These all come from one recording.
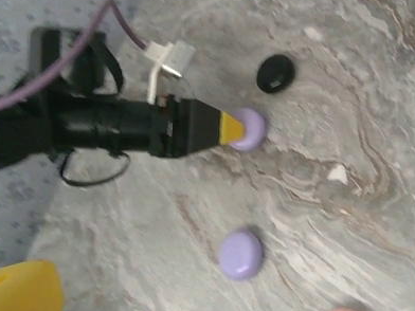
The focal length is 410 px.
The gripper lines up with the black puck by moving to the right.
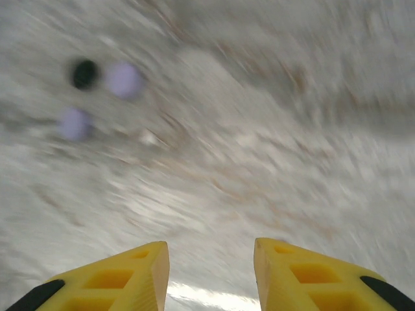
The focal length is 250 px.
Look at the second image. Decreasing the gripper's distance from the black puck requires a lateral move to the left.
